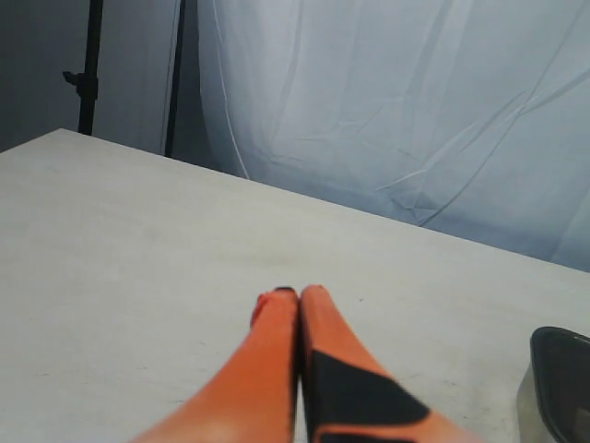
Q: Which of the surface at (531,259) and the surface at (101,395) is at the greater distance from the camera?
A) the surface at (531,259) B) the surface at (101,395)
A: A
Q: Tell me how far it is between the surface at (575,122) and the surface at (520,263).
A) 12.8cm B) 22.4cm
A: B
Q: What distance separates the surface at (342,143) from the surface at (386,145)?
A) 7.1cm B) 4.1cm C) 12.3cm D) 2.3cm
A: A
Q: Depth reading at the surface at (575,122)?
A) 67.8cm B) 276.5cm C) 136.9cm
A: A
